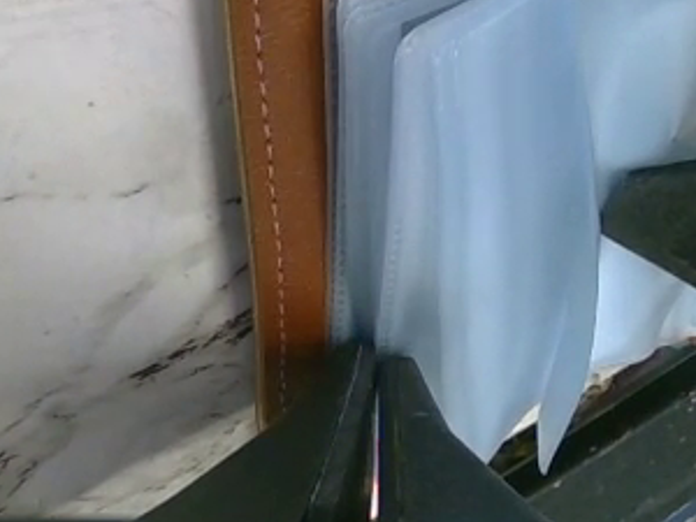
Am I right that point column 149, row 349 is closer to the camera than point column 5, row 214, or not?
no
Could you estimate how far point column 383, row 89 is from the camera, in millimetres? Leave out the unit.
117
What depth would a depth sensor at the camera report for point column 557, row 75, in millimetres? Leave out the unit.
133
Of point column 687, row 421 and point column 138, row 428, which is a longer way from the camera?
point column 687, row 421
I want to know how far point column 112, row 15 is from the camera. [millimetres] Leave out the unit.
103
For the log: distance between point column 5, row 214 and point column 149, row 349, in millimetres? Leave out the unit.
31
